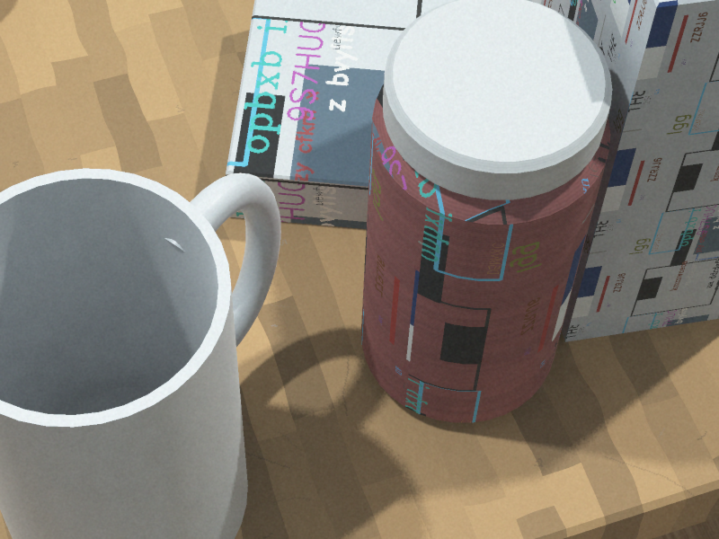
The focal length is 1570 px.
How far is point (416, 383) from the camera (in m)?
0.462
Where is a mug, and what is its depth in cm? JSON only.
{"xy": [118, 336], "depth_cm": 45.5}
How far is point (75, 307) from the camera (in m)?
0.437
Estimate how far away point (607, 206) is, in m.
0.434
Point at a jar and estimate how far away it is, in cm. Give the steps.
Position in the image: (479, 203)
Endpoints: (367, 205), (591, 216)
Apparent size = √((591 - 367)² + (216 - 205)²) = 224 px
Physical size ≈ 5.9 cm
Depth = focal length × physical size / apparent size = 1570 × 5.9 / 224 = 41.4 cm
